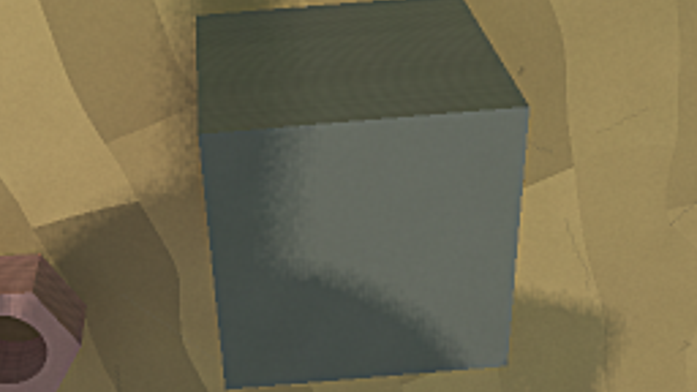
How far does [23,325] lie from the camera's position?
8.33 inches

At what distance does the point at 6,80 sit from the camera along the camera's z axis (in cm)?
18.6

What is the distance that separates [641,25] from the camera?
19.7cm

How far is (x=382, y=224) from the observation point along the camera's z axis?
6.18 inches

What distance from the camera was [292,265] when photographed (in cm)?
15.8

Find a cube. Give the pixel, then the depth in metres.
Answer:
[358,189], 0.153 metres
